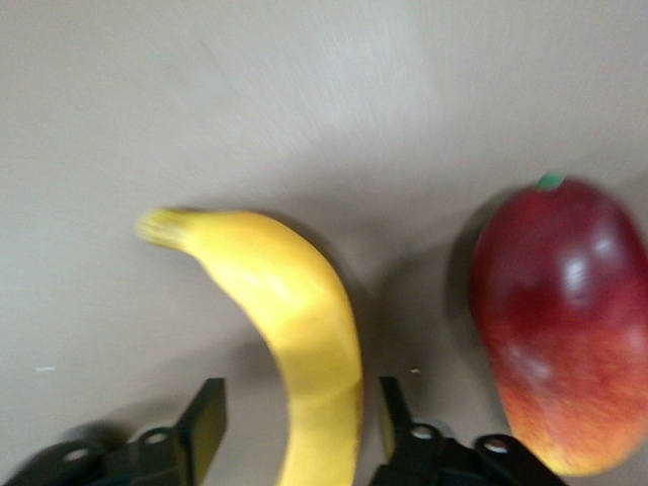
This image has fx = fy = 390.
I'd like to know which is nearer the camera: the banana at (294, 314) or point (146, 342). Answer: The banana at (294, 314).
Tell me the distance between the camera and point (157, 344). [inches] Answer: 7.6 in.
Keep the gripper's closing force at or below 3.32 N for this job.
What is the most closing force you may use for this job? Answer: You may use at most 3.32 N of closing force.
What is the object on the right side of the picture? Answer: A red and yellow mango
Estimate depth: the mango at (562, 324). [inches] Answer: 5.0 in.
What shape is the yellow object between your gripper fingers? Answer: It is long and curved, narrowing to a stem at one end.
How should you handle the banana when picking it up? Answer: Grip gently around its middle
